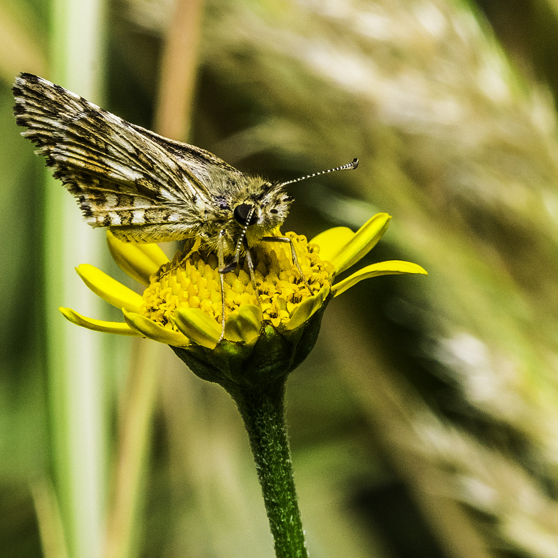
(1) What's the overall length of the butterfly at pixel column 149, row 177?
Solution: Approximately 0.016 m
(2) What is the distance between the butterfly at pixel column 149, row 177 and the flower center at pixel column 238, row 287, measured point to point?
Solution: Approximately 0.008 m
